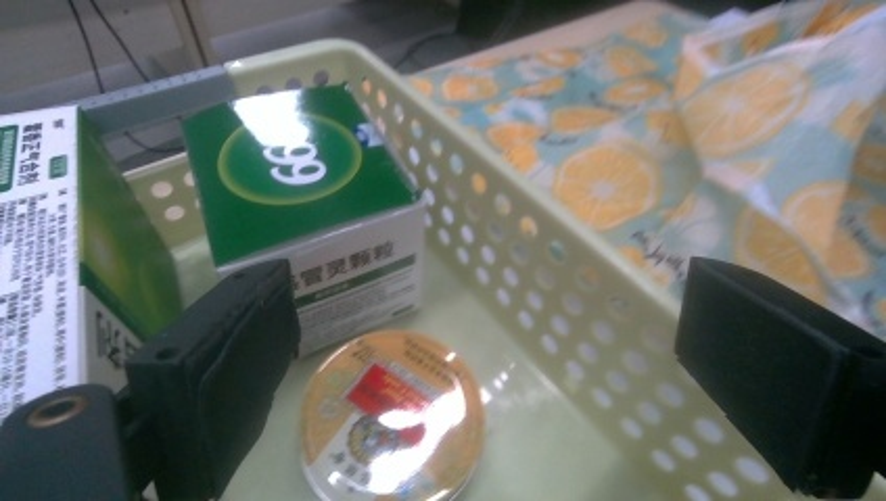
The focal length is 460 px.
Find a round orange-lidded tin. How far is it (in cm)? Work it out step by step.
Position in the image: (391, 410)
Opposite edges: (301, 414), (481, 414)
Apparent size = 481 - 301 = 180 px
Physical size ≈ 6.7 cm
Depth = focal length × physical size / apparent size = 460 × 6.7 / 180 = 17.1 cm
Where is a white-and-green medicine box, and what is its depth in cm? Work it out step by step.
Position in the image: (312, 199)
Opposite edges: (210, 242), (417, 190)
Apparent size = √((417 - 210)² + (242 - 190)²) = 213 px
Physical size ≈ 7.5 cm
Depth = focal length × physical size / apparent size = 460 × 7.5 / 213 = 16.2 cm
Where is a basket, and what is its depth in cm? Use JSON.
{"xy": [611, 431], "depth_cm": 18.8}
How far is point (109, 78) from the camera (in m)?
1.390
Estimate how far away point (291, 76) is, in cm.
22.4
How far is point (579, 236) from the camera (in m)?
0.159
